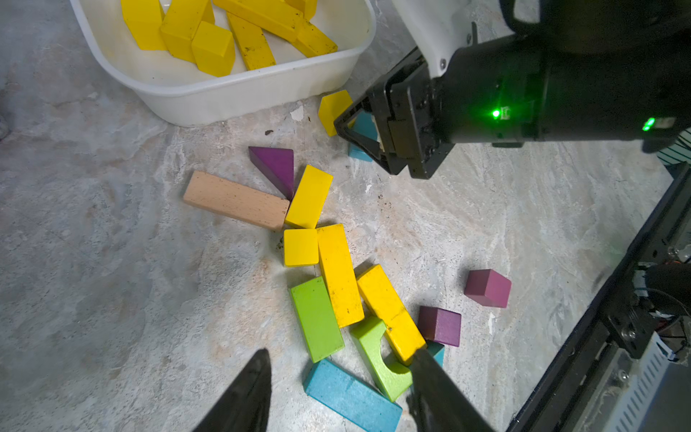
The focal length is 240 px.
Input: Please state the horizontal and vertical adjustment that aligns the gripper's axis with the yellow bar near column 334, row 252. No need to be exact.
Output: Aligning the claw with the yellow bar near column 334, row 252 in the end effector's frame takes 1 cm to the left and 5 cm down.
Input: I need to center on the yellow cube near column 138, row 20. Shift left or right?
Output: Left, I think.
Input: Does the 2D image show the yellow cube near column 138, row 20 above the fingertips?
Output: Yes.
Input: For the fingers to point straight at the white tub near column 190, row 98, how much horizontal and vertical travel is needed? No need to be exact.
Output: Move 12 cm to the left and 8 cm up.
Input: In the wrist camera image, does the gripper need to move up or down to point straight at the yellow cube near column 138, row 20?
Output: Up, toward the yellow cube near column 138, row 20.
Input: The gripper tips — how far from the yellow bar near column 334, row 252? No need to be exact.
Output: Around 14 cm, I'd say.
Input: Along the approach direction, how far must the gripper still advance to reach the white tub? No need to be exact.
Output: Around 15 cm to go.
